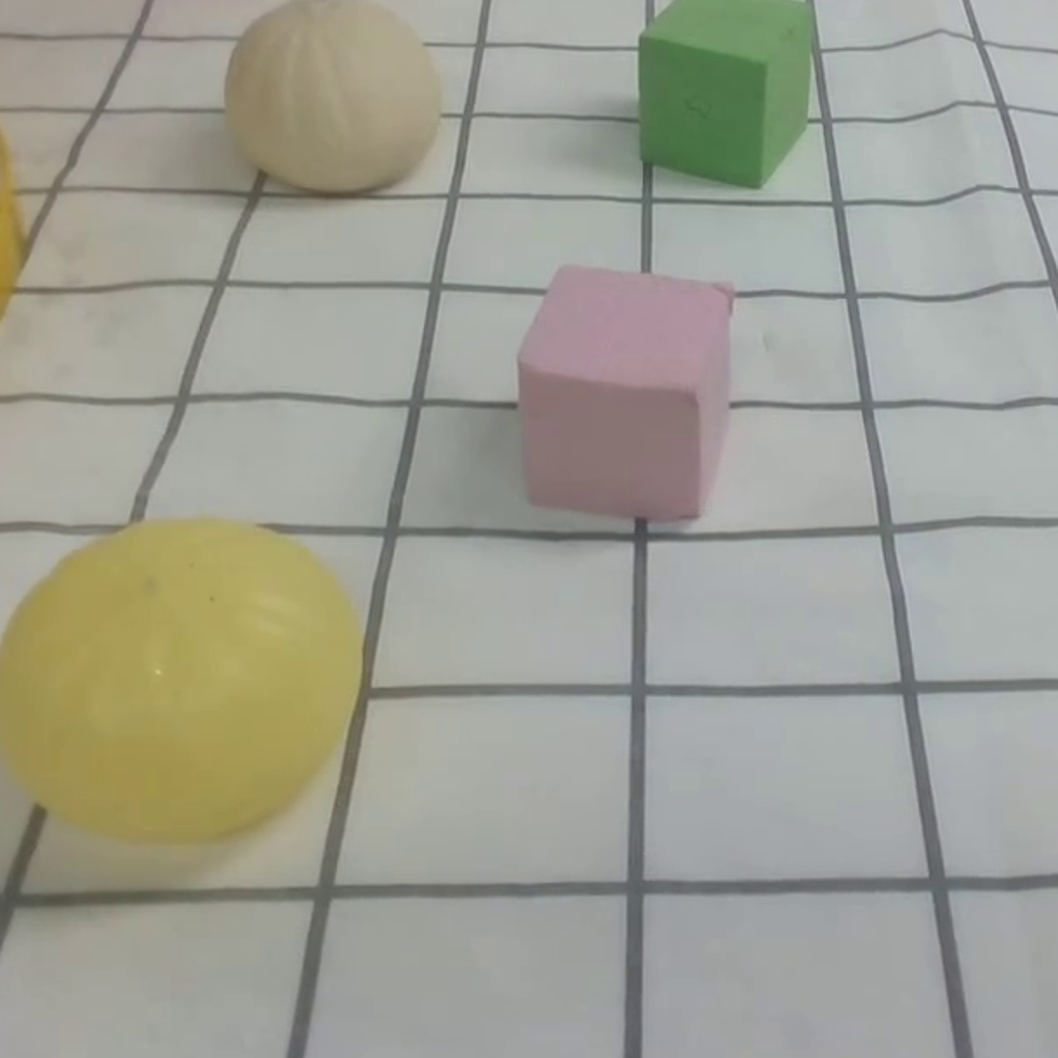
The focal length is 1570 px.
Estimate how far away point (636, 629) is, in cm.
28.8
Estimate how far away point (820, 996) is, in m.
0.235
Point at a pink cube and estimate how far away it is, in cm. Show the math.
Location: (624, 351)
Opposite edges: (608, 515), (635, 275)
Size in pixels = sqrt((635 - 608)^2 + (515 - 275)^2) = 242 px
Actual size ≈ 4.7 cm
Depth = focal length * actual size / size in pixels = 1570 * 4.7 / 242 = 30.5 cm
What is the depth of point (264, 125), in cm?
37.7
